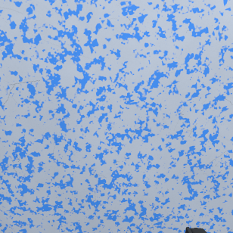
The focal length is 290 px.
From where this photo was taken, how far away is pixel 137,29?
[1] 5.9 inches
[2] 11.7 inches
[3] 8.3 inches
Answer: 3
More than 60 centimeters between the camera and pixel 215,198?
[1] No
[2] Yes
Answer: 1
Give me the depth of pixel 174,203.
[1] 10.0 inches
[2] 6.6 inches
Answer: 1
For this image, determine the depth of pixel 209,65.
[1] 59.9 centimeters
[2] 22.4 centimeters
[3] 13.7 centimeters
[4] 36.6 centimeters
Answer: 2
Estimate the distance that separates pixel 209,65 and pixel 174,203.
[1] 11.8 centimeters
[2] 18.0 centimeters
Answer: 1
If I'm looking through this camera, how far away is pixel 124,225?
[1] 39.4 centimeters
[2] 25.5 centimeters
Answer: 2
